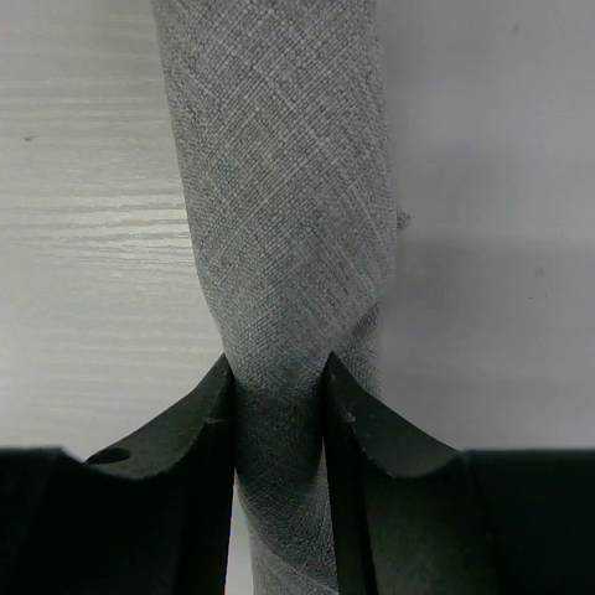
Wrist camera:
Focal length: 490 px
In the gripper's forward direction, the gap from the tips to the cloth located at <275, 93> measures 1.4 cm.
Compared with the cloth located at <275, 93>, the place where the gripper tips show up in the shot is lower.
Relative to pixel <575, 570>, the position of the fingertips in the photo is higher.
